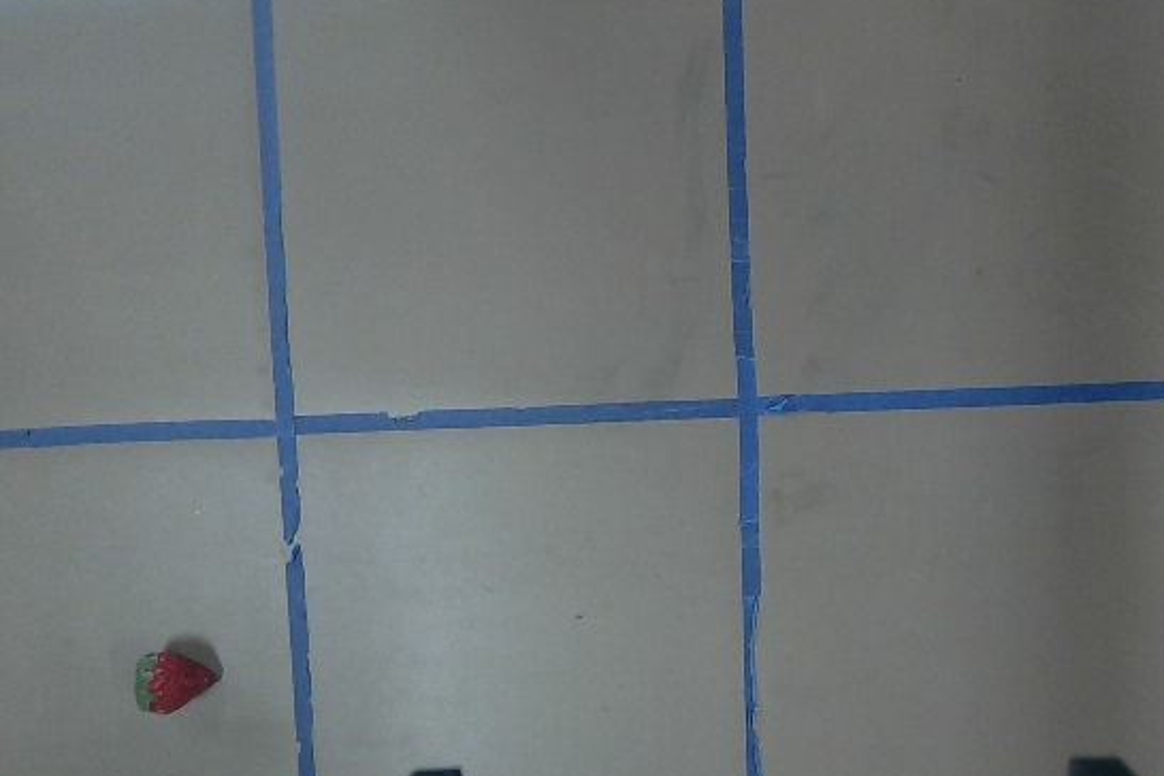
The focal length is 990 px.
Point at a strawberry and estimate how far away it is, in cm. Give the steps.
Pixel: (173, 679)
Endpoints: (176, 653), (176, 708)
Size in pixels = 708 - 653 = 55 px
Actual size: about 2.8 cm
Depth = focal length * actual size / size in pixels = 990 * 2.8 / 55 = 50.4 cm
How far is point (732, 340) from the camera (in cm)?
52.1
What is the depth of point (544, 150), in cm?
51.3
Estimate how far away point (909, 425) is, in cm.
52.5
